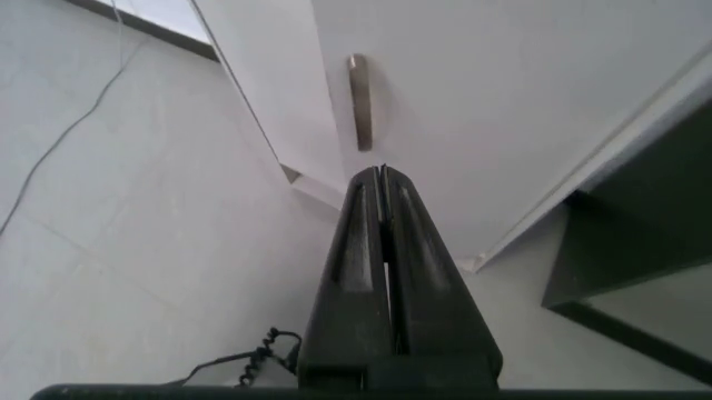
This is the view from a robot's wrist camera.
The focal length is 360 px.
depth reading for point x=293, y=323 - 83.3 centimeters
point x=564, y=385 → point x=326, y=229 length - 60.2 centimeters
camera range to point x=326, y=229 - 89.2 centimeters
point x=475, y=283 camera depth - 82.6 centimeters
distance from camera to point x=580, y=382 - 73.1 centimeters
